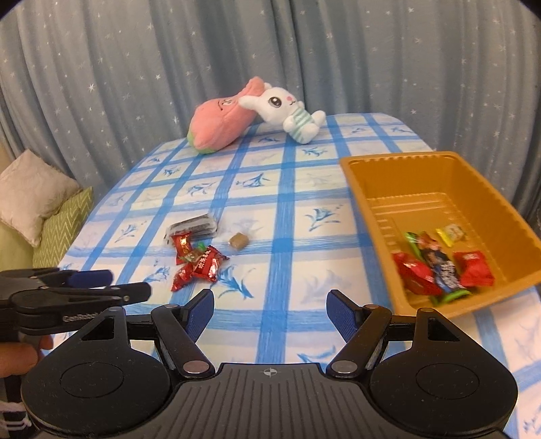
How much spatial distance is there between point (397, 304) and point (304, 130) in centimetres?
44.3

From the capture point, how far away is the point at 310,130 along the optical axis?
50.7 cm

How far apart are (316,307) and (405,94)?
0.790 metres

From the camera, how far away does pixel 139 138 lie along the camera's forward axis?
0.850 meters

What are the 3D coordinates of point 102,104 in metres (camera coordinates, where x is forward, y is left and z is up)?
(0.723, 0.639, 0.498)

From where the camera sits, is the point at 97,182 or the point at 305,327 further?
the point at 97,182

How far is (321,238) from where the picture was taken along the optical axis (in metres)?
0.327

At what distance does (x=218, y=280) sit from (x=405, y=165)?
0.317m

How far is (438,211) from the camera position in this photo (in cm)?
31.9

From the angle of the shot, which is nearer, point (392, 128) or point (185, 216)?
point (185, 216)

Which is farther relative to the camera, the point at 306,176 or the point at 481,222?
the point at 306,176

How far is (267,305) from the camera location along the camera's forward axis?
0.875 feet

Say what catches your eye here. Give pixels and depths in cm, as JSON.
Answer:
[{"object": "white bunny plush", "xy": [291, 111], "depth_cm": 51.1}, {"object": "small brown candy", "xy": [238, 241], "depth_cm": 33.6}, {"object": "orange tray", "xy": [379, 199], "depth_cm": 36.1}, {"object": "pink-and-green plush", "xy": [220, 125], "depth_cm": 54.0}]

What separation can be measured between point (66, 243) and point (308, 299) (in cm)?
91.6

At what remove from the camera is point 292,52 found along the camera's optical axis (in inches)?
23.88

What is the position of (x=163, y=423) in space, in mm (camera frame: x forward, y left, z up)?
(36, 21, -37)

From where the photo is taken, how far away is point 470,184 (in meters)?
0.282

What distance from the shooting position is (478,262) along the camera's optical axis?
0.676ft
